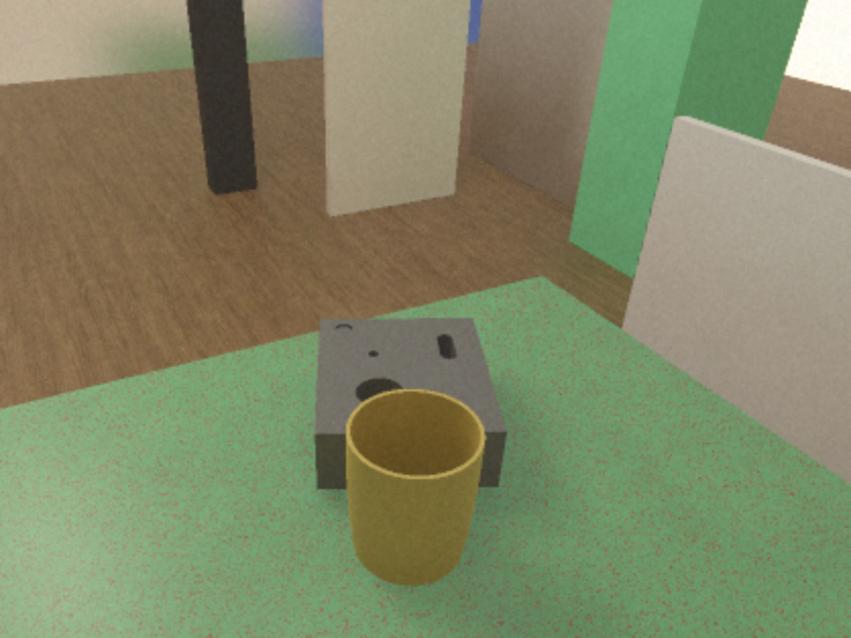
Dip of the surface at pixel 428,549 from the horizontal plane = 87°
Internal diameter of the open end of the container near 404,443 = 3.7 inches
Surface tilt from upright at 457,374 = 90°
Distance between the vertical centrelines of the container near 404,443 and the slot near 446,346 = 7.6 inches
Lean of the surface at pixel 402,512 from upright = 1°
